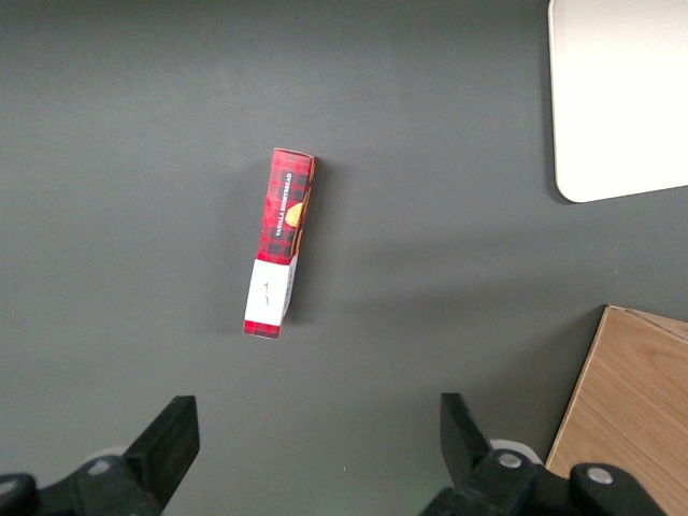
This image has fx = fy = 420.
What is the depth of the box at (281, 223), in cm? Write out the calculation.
Physical size ≈ 20.7 cm
Opposite edges: (262, 335), (295, 151)
Apparent size = √((295 − 262)² + (335 − 151)²) = 187 px
Depth = focal length × physical size / apparent size = 420 × 20.7 / 187 = 46.5 cm
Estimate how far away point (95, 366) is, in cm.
59.1
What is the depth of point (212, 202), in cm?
54.0
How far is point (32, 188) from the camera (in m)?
0.531
